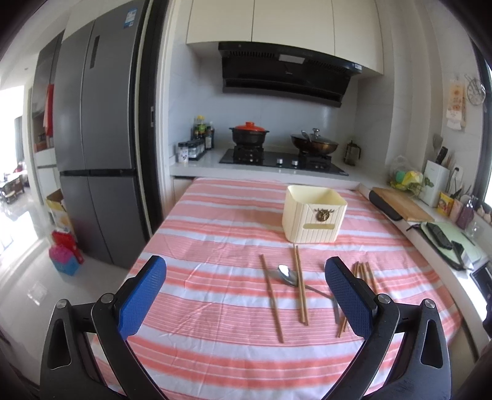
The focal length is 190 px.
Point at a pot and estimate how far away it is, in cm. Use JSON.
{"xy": [248, 134], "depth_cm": 106.8}
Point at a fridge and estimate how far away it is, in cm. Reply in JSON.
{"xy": [105, 81], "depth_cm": 65.4}
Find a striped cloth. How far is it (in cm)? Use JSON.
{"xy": [205, 341], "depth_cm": 24.9}
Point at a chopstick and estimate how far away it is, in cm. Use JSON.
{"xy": [263, 263], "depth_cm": 43.8}
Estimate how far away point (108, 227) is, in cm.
106.1
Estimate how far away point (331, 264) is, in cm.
10.1
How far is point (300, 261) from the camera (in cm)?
44.6
